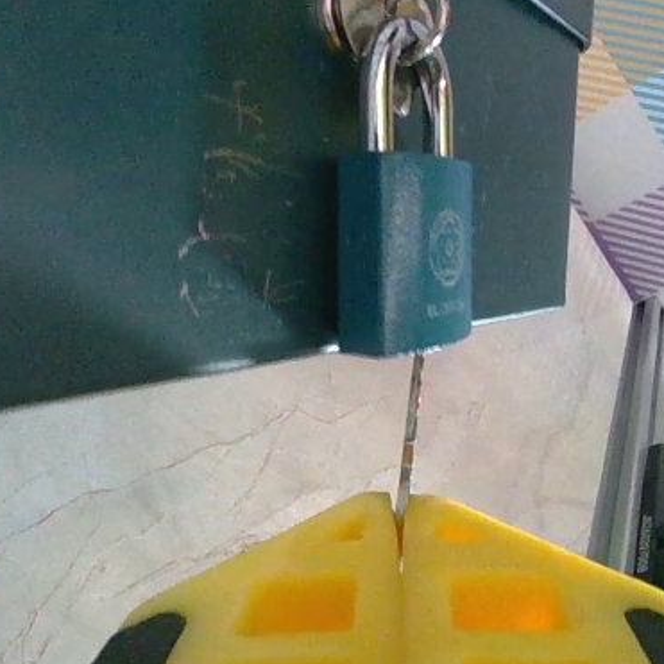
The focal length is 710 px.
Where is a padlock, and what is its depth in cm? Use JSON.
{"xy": [403, 201], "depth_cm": 8.1}
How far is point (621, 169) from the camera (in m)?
0.631
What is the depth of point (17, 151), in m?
0.066
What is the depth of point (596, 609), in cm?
6.3
